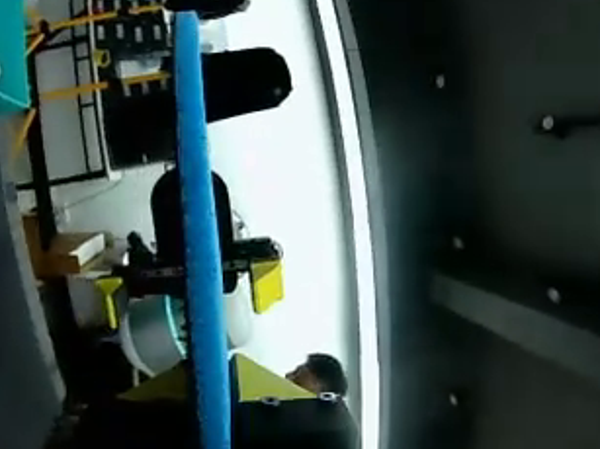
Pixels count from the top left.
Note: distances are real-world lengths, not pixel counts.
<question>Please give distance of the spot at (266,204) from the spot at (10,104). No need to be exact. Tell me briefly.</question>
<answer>9 ft or so.</answer>
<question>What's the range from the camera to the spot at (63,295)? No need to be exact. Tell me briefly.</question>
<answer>Approximately 9 ft.</answer>
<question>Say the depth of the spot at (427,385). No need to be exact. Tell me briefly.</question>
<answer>Roughly 12 ft from the viewpoint.</answer>
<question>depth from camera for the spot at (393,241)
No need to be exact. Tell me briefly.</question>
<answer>Looks like 11 ft.</answer>
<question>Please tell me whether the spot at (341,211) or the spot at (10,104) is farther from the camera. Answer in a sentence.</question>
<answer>My answer is the spot at (341,211).</answer>
